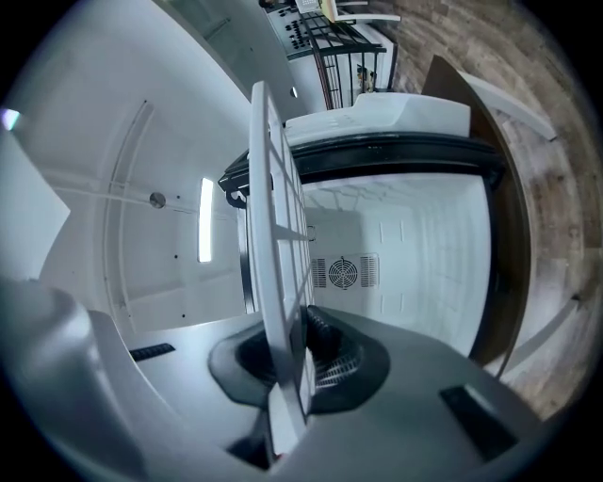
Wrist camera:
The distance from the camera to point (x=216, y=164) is 2.8 m.
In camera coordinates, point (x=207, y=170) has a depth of 2.6 m.
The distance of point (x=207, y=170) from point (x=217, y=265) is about 2.1 m.
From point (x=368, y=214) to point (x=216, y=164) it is 3.7 m.
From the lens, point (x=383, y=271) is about 0.4 m away.
